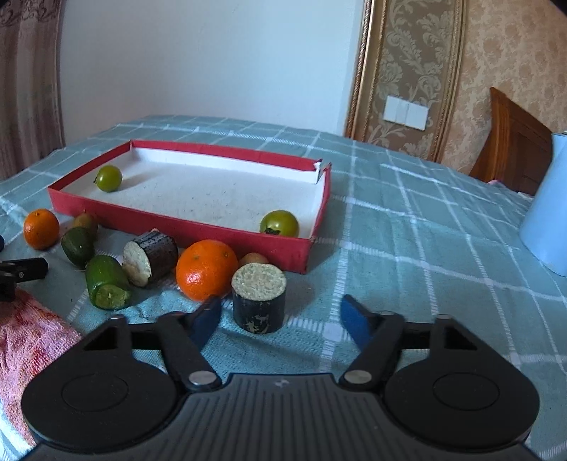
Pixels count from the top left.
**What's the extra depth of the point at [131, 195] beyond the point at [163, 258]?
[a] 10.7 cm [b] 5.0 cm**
[a]

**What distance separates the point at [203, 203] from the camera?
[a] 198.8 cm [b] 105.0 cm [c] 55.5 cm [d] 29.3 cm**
[d]

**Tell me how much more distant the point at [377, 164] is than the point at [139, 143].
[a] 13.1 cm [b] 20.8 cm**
[a]

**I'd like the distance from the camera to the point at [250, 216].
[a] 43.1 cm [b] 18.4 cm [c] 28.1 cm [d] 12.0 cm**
[c]

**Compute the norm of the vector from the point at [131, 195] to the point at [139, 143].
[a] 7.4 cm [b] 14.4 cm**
[b]

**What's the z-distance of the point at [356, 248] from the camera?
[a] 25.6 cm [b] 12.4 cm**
[a]

